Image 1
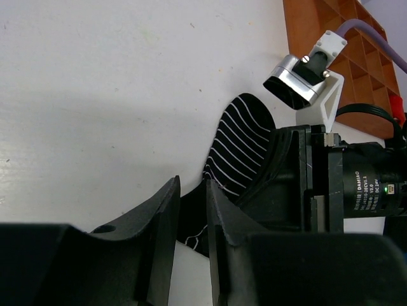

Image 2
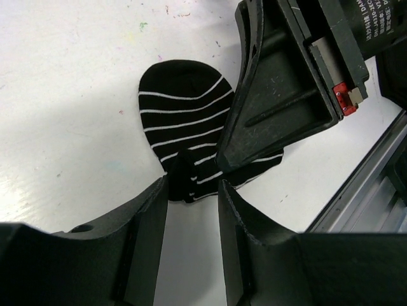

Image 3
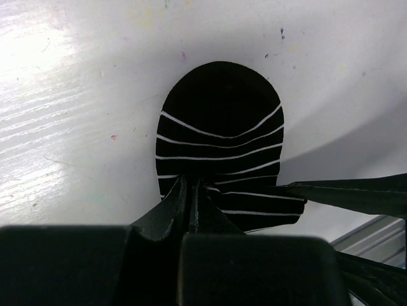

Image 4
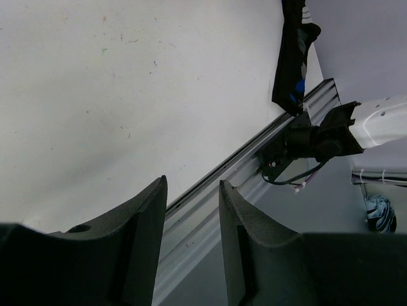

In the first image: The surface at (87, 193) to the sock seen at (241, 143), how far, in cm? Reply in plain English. Looks like 16.1 cm.
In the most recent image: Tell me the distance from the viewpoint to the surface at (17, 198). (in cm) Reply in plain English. Maybe 24.4 cm.
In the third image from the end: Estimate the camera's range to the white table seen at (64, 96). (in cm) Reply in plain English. I'd say 15.6 cm.
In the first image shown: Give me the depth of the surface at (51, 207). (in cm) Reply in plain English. The camera is 15.8 cm from the surface at (51, 207).
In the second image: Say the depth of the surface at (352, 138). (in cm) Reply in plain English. The surface at (352, 138) sits about 28.2 cm away.
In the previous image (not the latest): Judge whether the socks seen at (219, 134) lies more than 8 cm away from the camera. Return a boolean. True
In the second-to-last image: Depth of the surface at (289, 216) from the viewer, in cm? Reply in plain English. 16.3 cm from the camera.
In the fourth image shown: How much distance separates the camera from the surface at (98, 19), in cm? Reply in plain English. About 29.5 cm from the camera.
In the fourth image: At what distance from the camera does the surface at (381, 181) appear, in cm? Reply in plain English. Maybe 67.7 cm.
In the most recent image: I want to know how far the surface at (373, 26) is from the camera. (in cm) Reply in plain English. It's roughly 55.4 cm from the lens.
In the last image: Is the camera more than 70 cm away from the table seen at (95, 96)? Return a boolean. False
